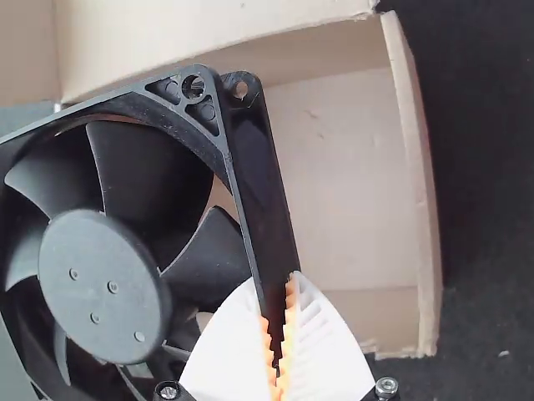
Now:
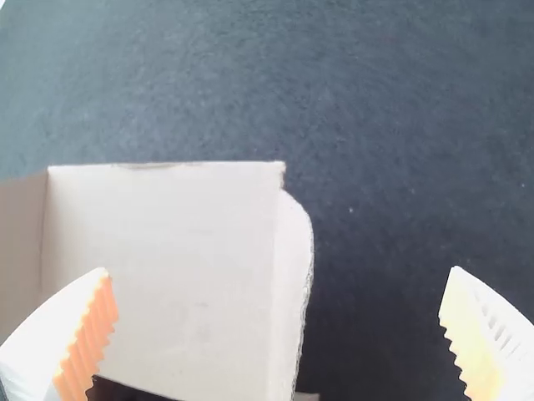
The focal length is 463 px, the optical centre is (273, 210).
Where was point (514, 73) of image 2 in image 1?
out of view
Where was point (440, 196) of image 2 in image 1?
out of view
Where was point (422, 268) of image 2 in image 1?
out of view
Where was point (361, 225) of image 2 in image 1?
out of view
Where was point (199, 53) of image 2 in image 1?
out of view
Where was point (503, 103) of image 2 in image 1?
out of view
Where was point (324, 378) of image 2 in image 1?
[416, 43]
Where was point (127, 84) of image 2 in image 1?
out of view
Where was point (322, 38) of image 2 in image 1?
out of view
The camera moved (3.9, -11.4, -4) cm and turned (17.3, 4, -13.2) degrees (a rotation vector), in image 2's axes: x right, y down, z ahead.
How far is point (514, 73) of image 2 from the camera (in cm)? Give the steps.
In image 1: out of view, so can't triangulate
Depth by eye ≈ 30.1 cm
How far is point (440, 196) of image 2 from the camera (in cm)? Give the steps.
In image 1: out of view, so can't triangulate
Depth by eye ≈ 29.7 cm
